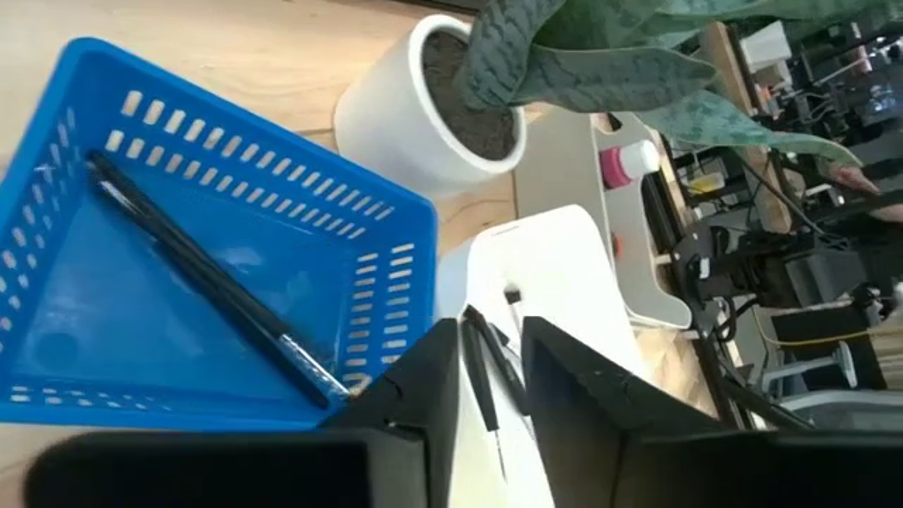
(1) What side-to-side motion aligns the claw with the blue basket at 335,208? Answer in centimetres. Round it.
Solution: Left 7 cm
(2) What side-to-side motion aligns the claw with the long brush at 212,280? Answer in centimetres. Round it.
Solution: Left 11 cm
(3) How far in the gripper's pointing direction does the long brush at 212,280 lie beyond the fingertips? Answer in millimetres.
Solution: 81 mm
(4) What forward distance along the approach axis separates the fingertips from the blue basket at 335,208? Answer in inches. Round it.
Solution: 5 in
